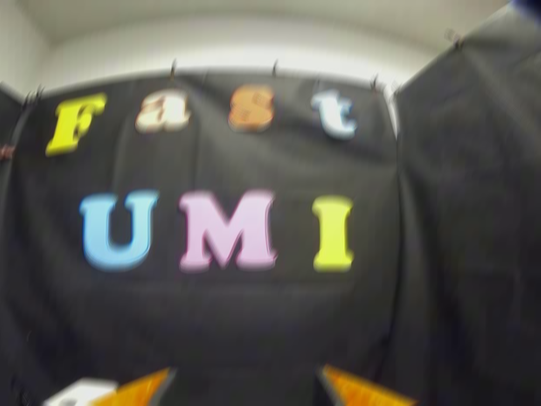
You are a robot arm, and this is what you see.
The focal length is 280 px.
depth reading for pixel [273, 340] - 935 mm
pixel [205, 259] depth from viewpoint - 977 mm
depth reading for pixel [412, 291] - 949 mm
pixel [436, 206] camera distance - 899 mm
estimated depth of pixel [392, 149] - 1186 mm
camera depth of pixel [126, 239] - 951 mm
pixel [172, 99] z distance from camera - 1151 mm
